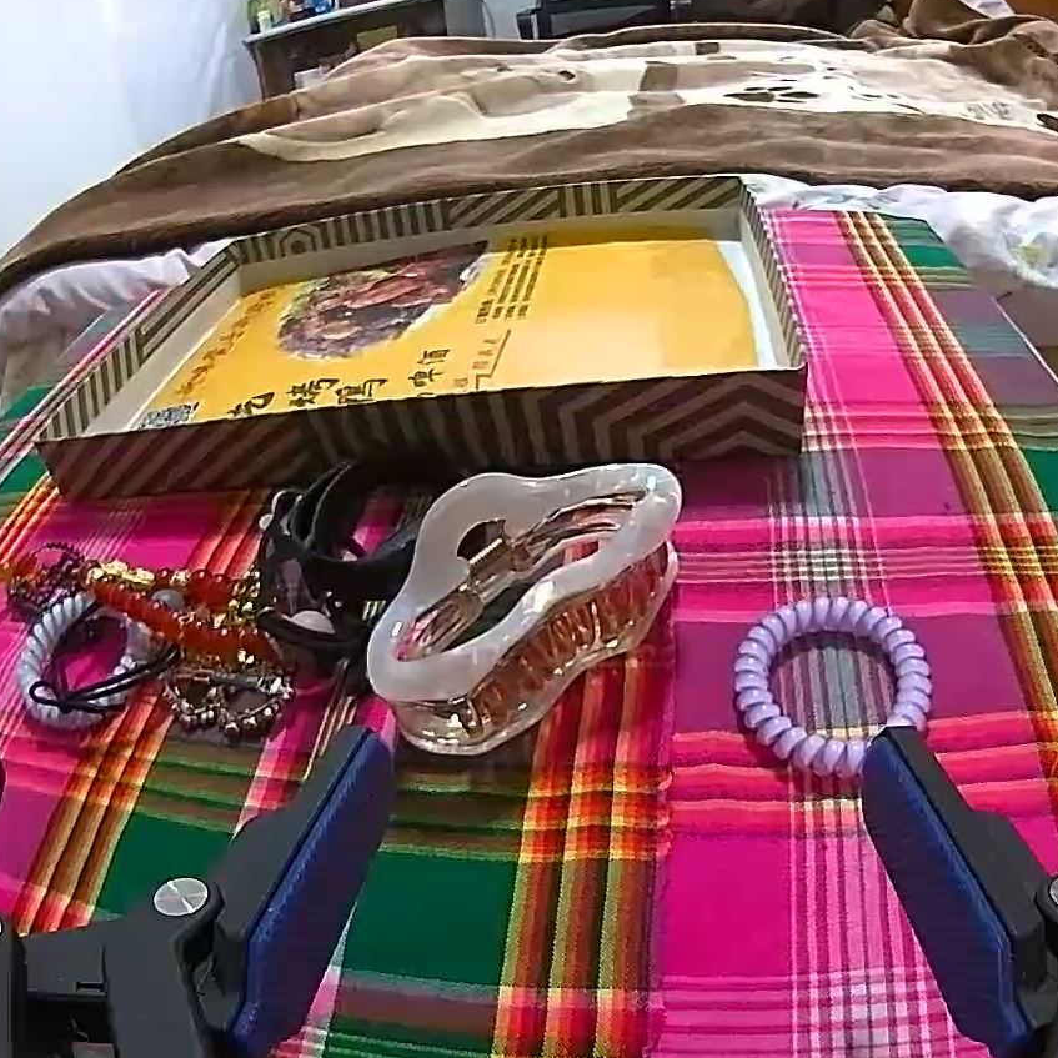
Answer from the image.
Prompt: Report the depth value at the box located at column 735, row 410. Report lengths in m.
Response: 0.248 m.

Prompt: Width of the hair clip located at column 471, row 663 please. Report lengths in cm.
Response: 5.7 cm.

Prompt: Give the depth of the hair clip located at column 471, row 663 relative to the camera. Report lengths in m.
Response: 0.165 m.

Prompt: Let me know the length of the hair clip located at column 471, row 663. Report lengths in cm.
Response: 9.1 cm.

